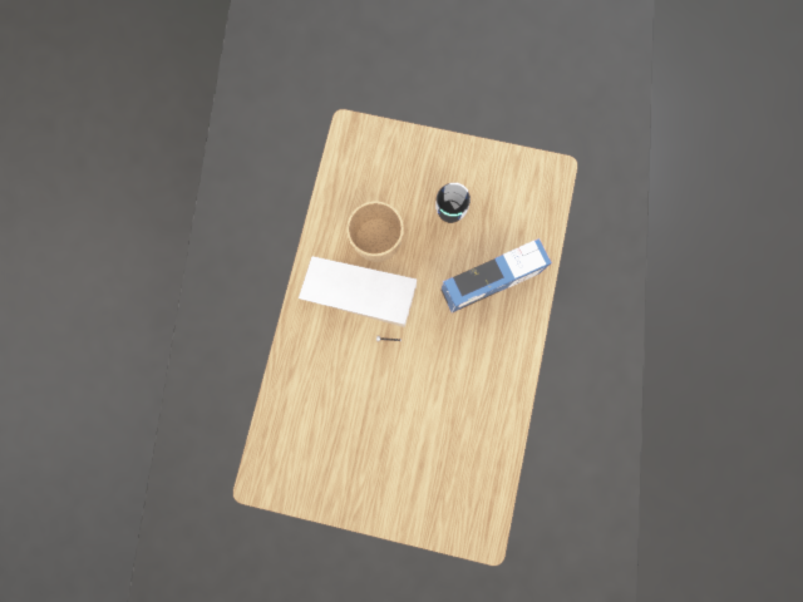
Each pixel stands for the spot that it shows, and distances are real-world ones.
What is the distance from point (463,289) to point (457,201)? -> 16.9 cm
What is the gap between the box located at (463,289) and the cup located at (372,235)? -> 8.8 cm
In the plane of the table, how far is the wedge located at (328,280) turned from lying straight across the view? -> 16 deg
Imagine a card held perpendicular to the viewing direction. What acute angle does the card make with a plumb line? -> 81 deg
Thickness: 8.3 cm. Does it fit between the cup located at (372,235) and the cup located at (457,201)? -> No
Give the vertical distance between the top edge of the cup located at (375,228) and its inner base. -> 5.9 cm
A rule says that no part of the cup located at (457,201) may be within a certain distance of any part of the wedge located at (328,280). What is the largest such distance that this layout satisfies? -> 10.7 cm
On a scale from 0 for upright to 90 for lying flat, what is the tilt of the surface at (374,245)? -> 90 deg
